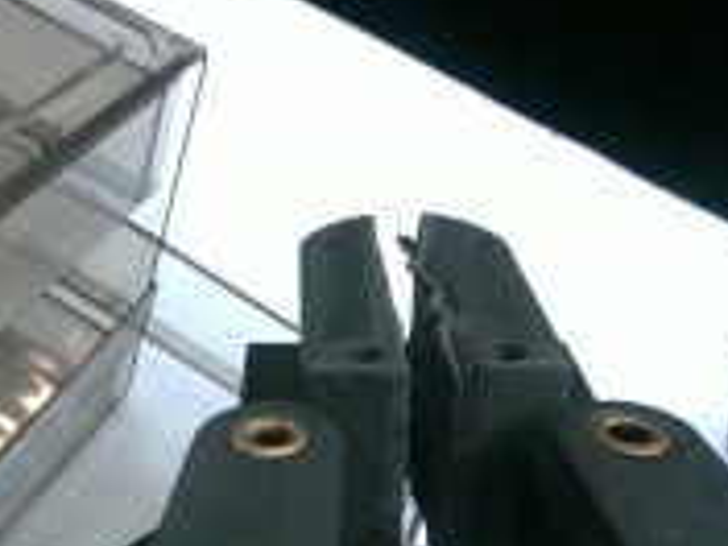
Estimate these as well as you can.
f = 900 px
Would you say the point at 713,250 or the point at 246,155 is farther from the camera?

the point at 713,250

Find the distance between the point at 498,366 and the camera. Answer in millimetres. No need to be exact.

79 mm

Tell me which of the point at 64,535 and the point at 676,328 is more distant from the lens.

the point at 676,328

